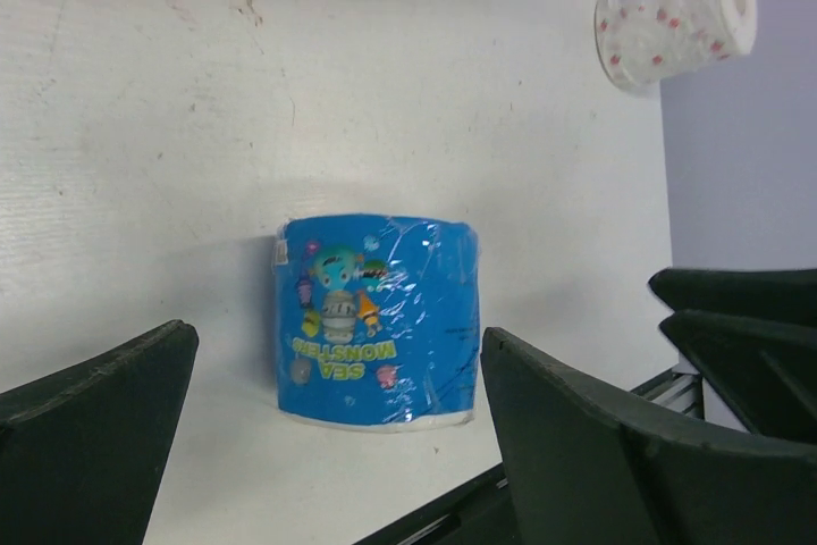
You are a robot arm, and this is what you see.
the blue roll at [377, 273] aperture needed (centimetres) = 10.1
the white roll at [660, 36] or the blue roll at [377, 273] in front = blue roll
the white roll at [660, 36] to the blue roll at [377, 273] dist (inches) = 18.6
